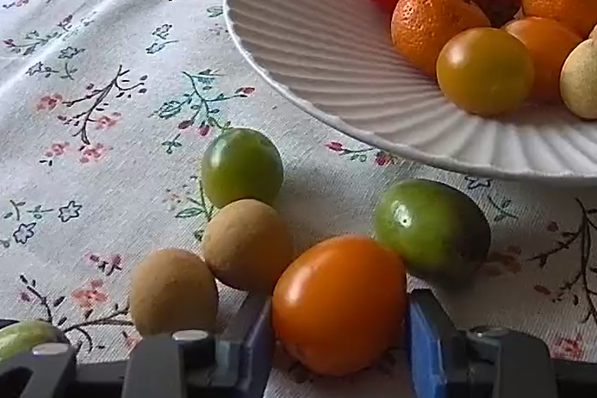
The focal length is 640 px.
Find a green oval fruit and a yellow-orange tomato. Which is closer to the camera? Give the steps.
Green oval fruit: pixel (431, 225), depth ≈ 16.2 cm
Yellow-orange tomato: pixel (340, 298), depth ≈ 13.8 cm
Compare the depths: 13.8 < 16.2
Answer: yellow-orange tomato
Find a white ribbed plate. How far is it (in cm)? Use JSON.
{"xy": [301, 22], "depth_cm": 22.9}
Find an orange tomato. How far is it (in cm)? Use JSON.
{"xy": [546, 38], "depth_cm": 20.7}
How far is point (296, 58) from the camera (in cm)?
20.5
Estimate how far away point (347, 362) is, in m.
0.14
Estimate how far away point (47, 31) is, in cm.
30.7
